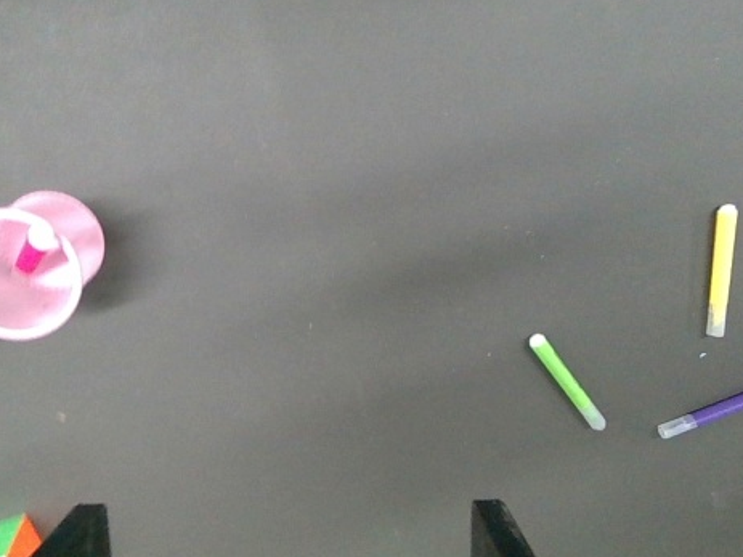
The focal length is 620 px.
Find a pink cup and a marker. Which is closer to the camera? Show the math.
Pink cup: at (18, 260), depth ~ 48.1 cm
Marker: at (539, 344), depth ~ 58.3 cm
Compare the depths: 48.1 < 58.3
Answer: pink cup
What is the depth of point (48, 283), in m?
0.493
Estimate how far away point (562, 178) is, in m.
0.541
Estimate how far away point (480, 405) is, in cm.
60.4
